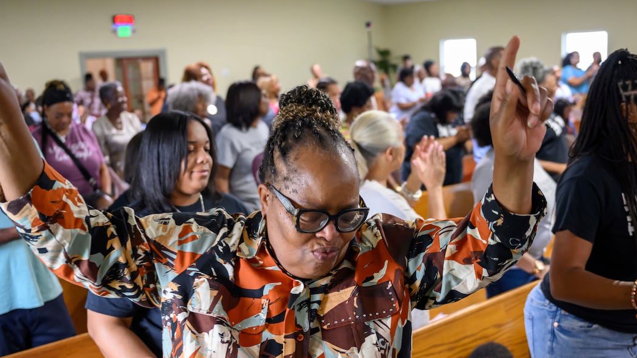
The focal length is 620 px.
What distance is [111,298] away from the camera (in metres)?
1.53

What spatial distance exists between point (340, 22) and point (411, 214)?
47.4 feet

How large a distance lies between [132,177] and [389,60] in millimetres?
16027

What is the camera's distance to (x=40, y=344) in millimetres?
2384

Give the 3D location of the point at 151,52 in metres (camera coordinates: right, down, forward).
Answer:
(-3.25, -2.49, 12.20)

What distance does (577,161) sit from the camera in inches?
64.0

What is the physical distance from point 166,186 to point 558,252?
3.70ft

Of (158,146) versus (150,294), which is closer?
(150,294)

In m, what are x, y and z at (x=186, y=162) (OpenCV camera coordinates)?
(-0.40, -0.05, 1.90)

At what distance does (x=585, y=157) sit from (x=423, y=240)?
30.4 inches

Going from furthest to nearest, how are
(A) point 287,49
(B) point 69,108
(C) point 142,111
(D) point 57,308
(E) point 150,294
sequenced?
(A) point 287,49 → (C) point 142,111 → (B) point 69,108 → (D) point 57,308 → (E) point 150,294

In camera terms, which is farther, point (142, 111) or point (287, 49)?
point (287, 49)

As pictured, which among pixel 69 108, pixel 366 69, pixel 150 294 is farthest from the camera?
pixel 366 69

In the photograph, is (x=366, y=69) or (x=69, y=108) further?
(x=366, y=69)

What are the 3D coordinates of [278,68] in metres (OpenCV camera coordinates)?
(-0.94, -2.61, 14.50)

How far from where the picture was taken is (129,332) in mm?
1529

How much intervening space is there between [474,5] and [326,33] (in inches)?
151

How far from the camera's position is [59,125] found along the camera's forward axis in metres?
3.42

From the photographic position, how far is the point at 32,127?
411cm

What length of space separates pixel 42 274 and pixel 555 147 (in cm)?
271

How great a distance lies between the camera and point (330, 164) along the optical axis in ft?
3.30

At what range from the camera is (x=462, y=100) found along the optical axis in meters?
4.81

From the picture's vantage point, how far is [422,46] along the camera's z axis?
54.8ft
